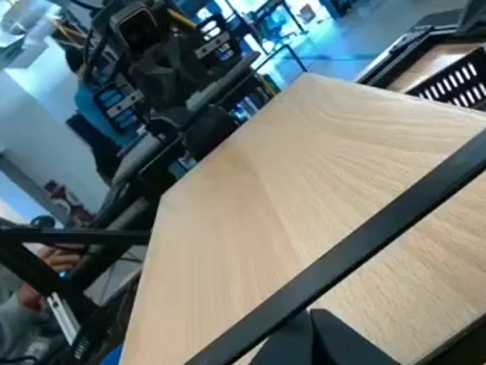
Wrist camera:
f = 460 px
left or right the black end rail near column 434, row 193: Right.
